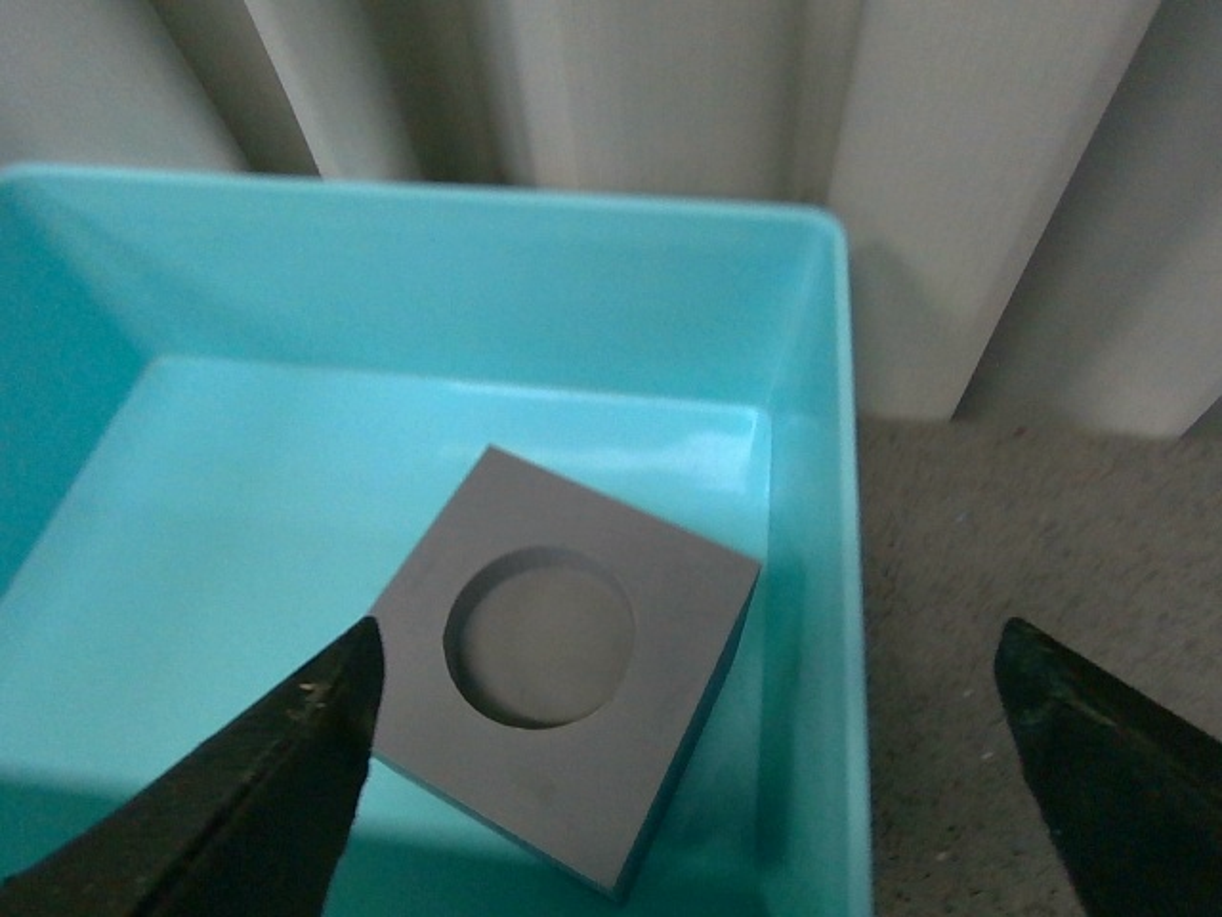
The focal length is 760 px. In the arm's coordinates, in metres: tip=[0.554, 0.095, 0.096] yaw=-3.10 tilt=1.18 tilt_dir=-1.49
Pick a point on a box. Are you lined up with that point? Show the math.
Box: pixel (260, 371)
Going straight down, the gripper lands at: (678, 874)
Error right in the picture ≈ -0.191 m
Error up in the picture ≈ 0.210 m
Picture right, in the arm's axes = (cos(yaw), sin(yaw)) = (cos(-3.10), sin(-3.10)) = (-0.999, -0.042)
Picture up, in the arm's axes = (-sin(yaw), cos(yaw)) = (0.042, -0.999)
Move = error right * picture right + error up * picture up = -0.191 * (-0.999, -0.042) + 0.210 * (0.042, -0.999) = (0.200, -0.202) m
Target = tip + move = (0.554, 0.095) + (0.200, -0.202) = (0.754, -0.107) m
Distance to move = sqrt(0.200^2 + (-0.202)^2) = 0.284 m
Lined up (within 0.02 m)? 0.284 >= 0.02, so no
